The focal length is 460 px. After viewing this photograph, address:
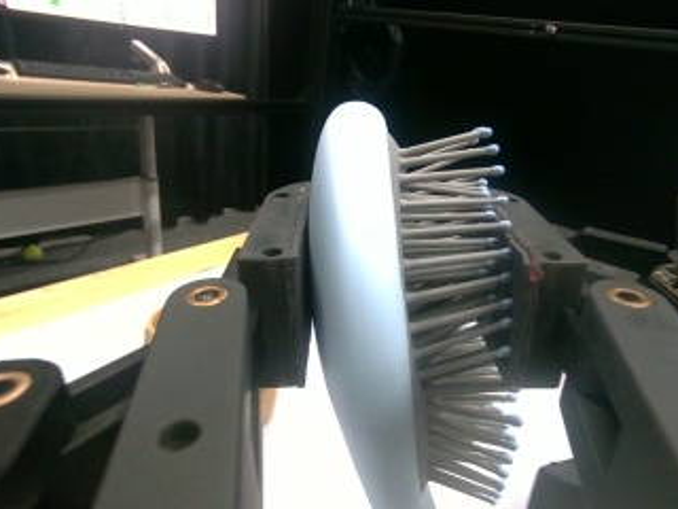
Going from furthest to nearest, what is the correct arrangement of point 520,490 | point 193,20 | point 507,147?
point 193,20
point 507,147
point 520,490

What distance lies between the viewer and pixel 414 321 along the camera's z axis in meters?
0.10

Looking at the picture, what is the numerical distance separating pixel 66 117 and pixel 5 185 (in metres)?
0.69

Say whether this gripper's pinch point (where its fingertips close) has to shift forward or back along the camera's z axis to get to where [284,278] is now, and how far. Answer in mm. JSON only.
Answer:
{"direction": "back", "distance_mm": 23}

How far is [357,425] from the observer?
0.273ft

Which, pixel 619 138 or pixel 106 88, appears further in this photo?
pixel 106 88

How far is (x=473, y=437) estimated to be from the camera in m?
0.10

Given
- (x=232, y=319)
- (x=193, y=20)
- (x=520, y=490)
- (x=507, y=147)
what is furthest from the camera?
(x=193, y=20)

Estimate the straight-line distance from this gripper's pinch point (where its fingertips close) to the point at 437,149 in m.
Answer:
0.04

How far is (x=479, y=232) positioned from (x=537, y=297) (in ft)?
0.08

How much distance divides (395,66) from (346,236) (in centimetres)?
148.0

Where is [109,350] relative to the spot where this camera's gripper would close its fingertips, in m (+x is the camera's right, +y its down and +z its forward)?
(-0.188, 0.079, 0.258)

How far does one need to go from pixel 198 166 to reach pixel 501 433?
241.0 centimetres

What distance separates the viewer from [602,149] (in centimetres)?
105.2

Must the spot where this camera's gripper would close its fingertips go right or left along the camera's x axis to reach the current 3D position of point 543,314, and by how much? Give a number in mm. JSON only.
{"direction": "right", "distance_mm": 26}

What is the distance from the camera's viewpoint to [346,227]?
0.09 metres

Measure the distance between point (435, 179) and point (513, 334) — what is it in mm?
45

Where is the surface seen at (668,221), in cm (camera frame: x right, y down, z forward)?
(74.9, -7.5, 99.0)

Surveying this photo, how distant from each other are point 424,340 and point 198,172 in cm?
241.2

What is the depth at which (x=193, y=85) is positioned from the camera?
4.943 feet

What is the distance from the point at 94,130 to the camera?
1657 millimetres

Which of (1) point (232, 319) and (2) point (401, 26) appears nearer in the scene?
(1) point (232, 319)

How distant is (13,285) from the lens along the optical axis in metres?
1.72

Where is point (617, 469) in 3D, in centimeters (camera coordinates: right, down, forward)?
(3.8, 2.9, 6.0)

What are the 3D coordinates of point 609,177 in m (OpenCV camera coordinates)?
(0.648, -0.185, 1.056)

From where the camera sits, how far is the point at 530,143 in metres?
1.17
